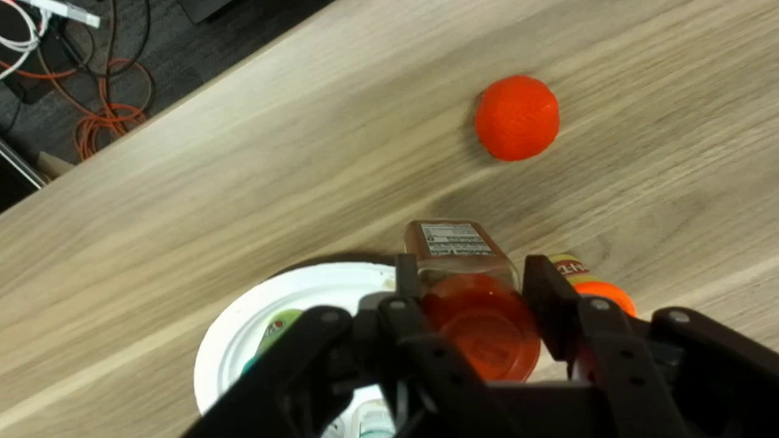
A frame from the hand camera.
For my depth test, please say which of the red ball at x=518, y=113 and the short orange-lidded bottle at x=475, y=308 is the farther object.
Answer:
The red ball
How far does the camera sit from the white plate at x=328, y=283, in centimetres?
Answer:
28.7 cm
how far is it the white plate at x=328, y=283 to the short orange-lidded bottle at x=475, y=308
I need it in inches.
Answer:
6.1 in
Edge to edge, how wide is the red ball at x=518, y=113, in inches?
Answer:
1.7 in
